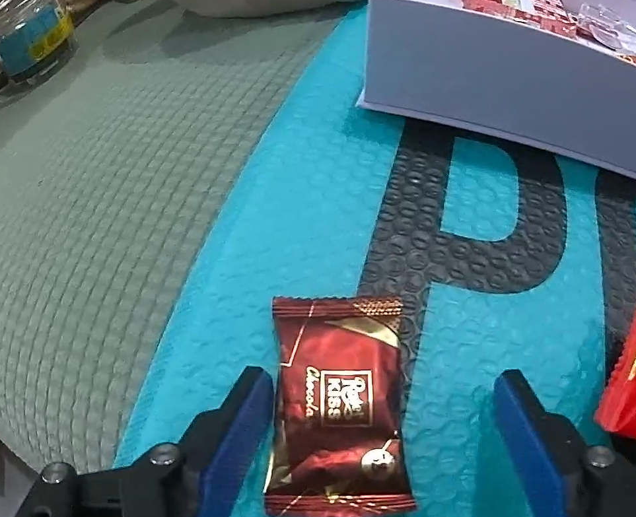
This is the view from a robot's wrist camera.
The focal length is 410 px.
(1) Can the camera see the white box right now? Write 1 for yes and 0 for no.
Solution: 1
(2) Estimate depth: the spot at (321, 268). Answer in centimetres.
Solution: 14.8 cm
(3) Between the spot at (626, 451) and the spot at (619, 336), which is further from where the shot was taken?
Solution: The spot at (619, 336)
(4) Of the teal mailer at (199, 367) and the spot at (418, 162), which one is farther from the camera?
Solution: The spot at (418, 162)
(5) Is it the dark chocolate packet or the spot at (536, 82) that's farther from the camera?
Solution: The spot at (536, 82)
